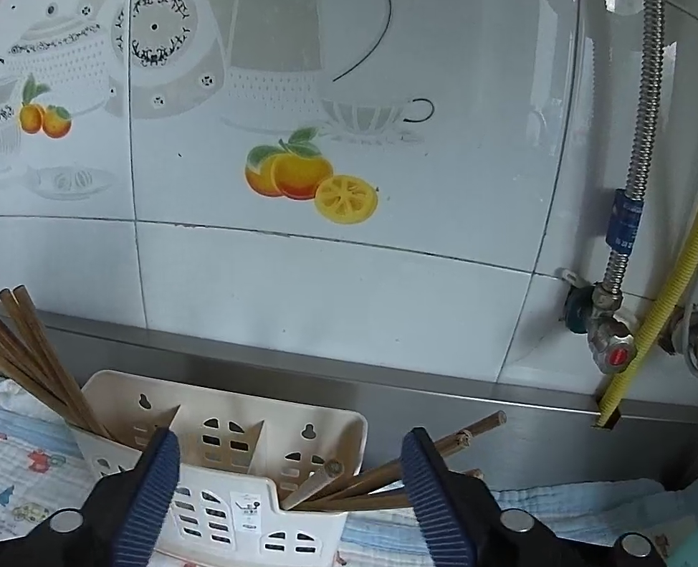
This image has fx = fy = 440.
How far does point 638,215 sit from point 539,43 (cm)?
13.6
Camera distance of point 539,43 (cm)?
25.9
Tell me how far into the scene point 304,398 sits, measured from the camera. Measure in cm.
37.1
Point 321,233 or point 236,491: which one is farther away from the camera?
point 321,233
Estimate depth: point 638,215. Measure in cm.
26.3
